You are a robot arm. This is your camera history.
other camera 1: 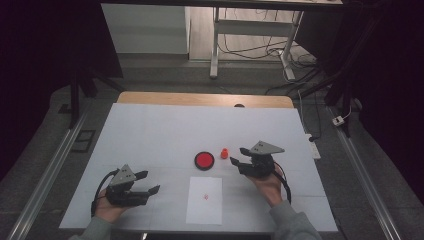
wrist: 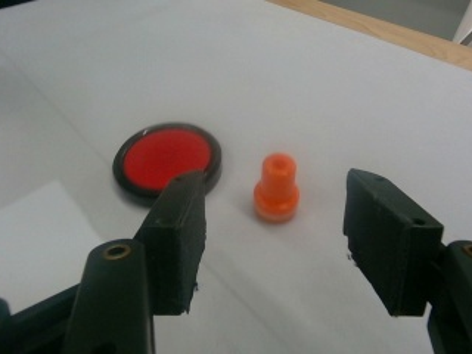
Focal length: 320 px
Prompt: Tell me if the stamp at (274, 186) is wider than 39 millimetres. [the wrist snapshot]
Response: no

